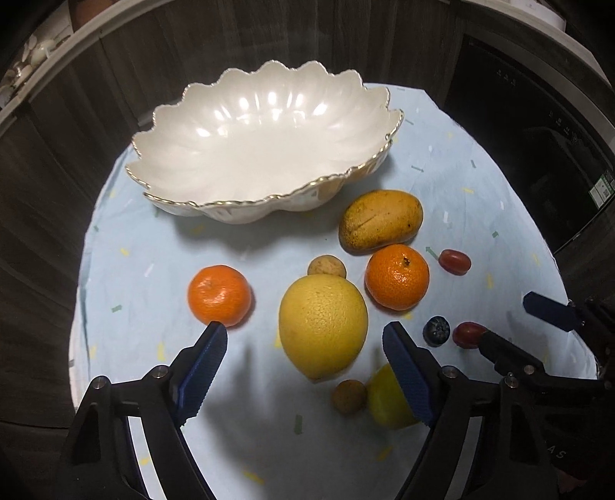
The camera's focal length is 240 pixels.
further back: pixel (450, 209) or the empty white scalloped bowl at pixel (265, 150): empty white scalloped bowl at pixel (265, 150)
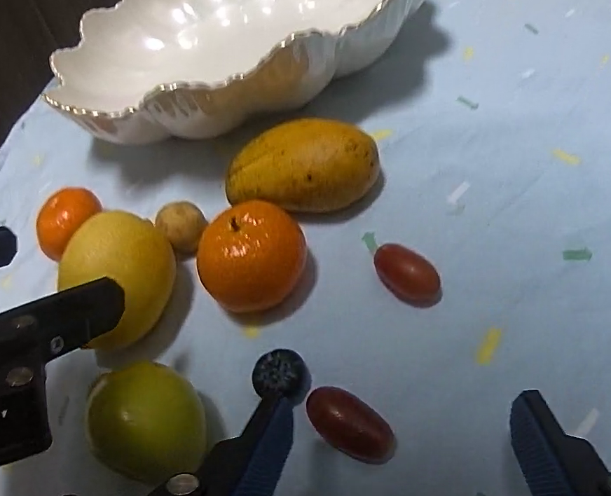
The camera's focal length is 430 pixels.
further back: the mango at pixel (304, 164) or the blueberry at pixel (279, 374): mango
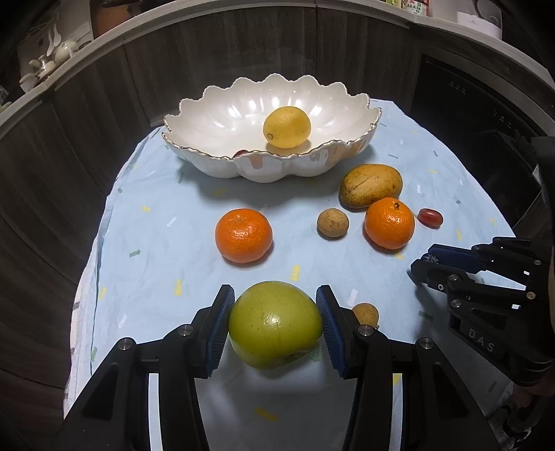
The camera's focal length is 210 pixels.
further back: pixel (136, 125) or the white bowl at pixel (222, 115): pixel (136, 125)
